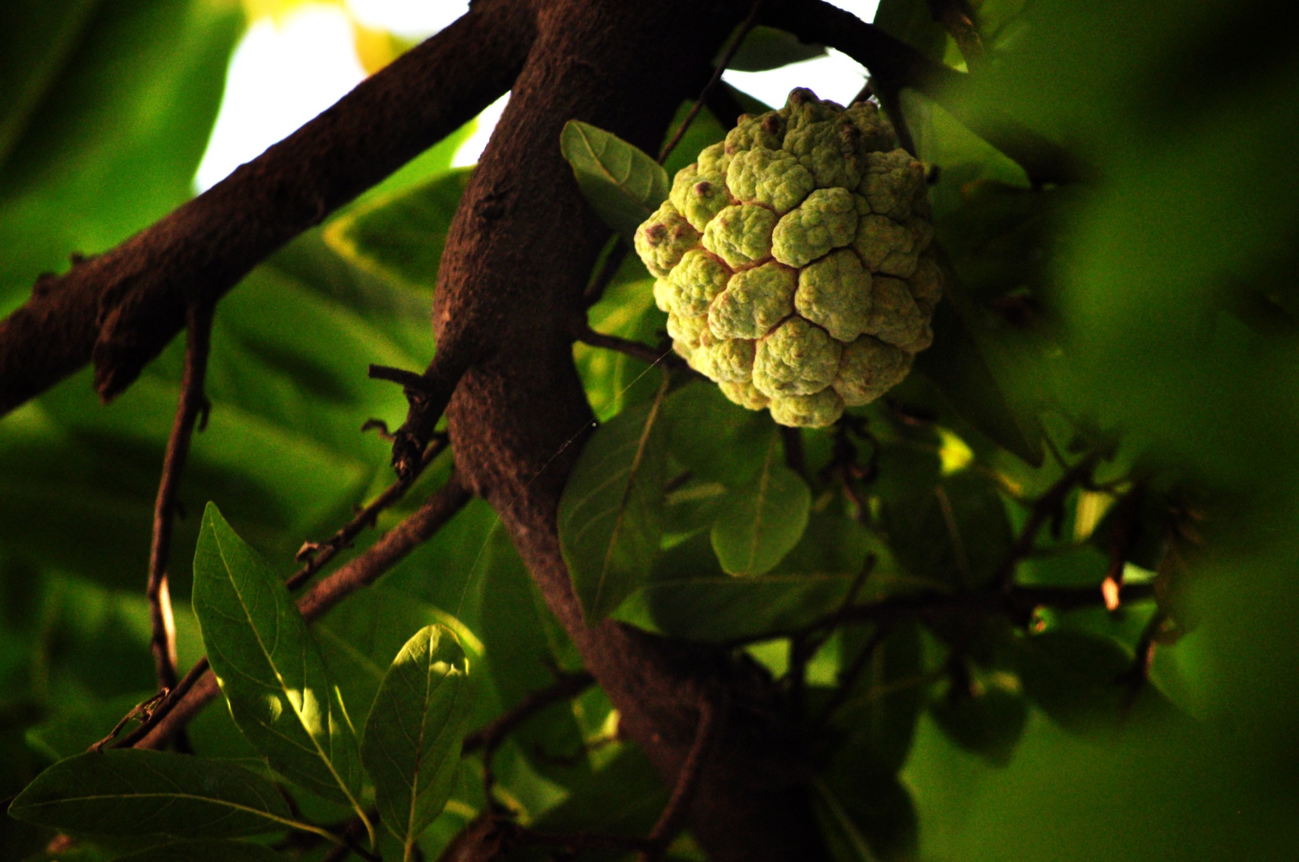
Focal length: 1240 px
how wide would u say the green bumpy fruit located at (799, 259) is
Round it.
about 8 centimeters
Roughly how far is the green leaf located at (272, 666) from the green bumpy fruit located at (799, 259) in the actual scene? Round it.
about 17 centimeters
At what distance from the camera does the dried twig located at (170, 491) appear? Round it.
about 36 centimeters
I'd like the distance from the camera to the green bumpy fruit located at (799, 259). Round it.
about 28 centimeters
